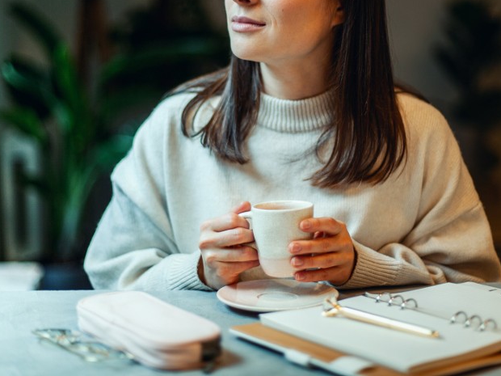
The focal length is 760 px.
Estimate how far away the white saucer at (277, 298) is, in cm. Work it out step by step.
Edge pixels: (216, 295), (338, 295)
Real size across the line of sight ≈ 15.7 cm
Apparent size = 338 - 216 = 122 px
Distance = focal length × real size / apparent size = 760 × 15.7 / 122 = 97.8 cm
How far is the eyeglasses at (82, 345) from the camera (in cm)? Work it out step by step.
Edge pixels: (32, 332), (132, 359)
Real size across the line of sight ≈ 10.7 cm
Apparent size = √((132 - 32)² + (359 - 332)²) = 104 px
Distance = focal length × real size / apparent size = 760 × 10.7 / 104 = 78.2 cm
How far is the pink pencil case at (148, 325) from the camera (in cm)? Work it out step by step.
Edge pixels: (78, 301), (216, 359)
Real size across the line of sight ≈ 15.0 cm
Apparent size = √((216 - 78)² + (359 - 301)²) = 150 px
Distance = focal length × real size / apparent size = 760 × 15.0 / 150 = 76.0 cm
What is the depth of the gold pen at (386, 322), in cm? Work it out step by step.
Edge pixels: (323, 307), (437, 332)
Real size across the line of sight ≈ 12.4 cm
Apparent size = √((437 - 323)² + (332 - 307)²) = 117 px
Distance = focal length × real size / apparent size = 760 × 12.4 / 117 = 80.5 cm
